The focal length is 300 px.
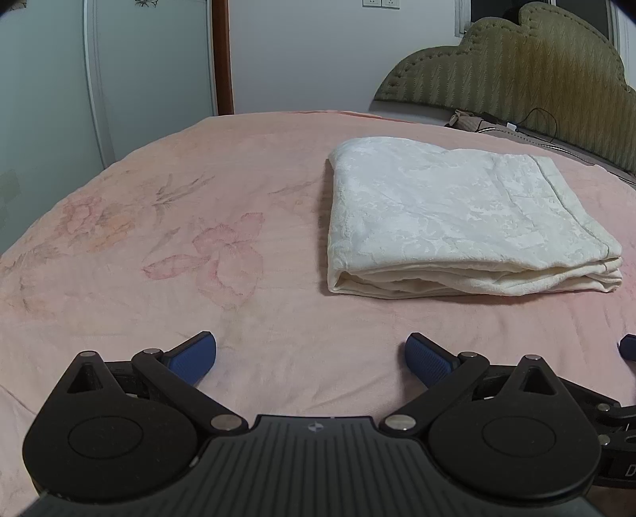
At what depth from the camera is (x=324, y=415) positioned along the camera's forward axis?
5.24 inches

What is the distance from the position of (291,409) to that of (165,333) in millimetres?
89

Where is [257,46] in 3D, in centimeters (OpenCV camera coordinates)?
(-26.8, -108.0, 112.8)

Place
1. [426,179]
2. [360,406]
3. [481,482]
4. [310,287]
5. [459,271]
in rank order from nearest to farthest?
[481,482] → [360,406] → [459,271] → [310,287] → [426,179]

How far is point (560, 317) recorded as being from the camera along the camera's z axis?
6.77 inches

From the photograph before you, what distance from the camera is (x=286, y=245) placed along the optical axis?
0.23m

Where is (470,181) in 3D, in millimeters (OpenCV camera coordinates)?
(172, -94, 281)

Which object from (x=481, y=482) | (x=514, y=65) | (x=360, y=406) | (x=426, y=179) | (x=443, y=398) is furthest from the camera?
(x=514, y=65)

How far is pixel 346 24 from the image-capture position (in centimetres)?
101.3

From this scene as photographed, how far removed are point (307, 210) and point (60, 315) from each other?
0.760 feet

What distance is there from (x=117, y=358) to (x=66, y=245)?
170mm

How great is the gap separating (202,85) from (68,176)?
0.85m

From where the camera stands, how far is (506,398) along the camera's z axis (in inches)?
2.45

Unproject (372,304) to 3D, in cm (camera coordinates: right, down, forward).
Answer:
(3.9, 2.4, 19.0)

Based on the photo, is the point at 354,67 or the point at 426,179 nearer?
the point at 426,179

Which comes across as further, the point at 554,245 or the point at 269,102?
the point at 269,102

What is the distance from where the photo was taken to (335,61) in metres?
1.14

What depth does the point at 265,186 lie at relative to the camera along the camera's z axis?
31.3 centimetres

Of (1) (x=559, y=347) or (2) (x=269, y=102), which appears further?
(2) (x=269, y=102)

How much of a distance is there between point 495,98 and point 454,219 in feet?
4.42

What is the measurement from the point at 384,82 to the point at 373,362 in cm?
136.7

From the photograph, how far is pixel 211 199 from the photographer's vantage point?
292 millimetres

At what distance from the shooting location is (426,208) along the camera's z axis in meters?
0.22
